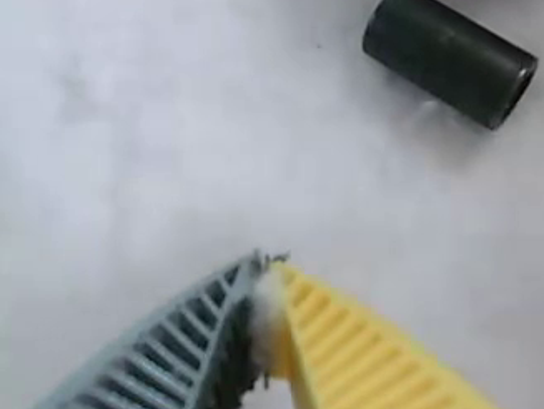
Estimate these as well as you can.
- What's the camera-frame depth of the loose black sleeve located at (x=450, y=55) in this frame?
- 16.0 cm
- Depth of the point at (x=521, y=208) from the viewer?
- 16.2 cm
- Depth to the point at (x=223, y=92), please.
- 18.6 cm
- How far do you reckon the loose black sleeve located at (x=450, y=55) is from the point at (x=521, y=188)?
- 3.3 cm
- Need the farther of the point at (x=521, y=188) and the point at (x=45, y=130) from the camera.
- the point at (x=45, y=130)
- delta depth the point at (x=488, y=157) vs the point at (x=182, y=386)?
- 6.8 cm
